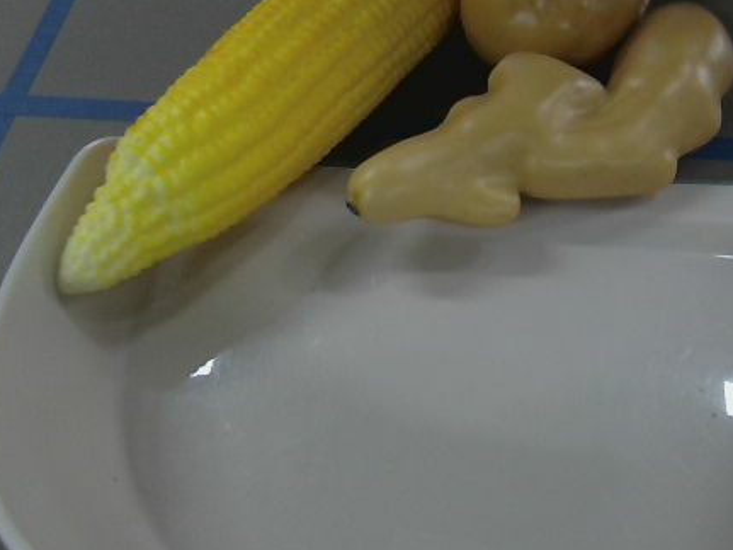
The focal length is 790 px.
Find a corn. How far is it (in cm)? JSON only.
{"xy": [318, 51], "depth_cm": 23.2}
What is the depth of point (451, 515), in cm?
20.7
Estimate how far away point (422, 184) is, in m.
0.227
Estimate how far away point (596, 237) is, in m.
0.244
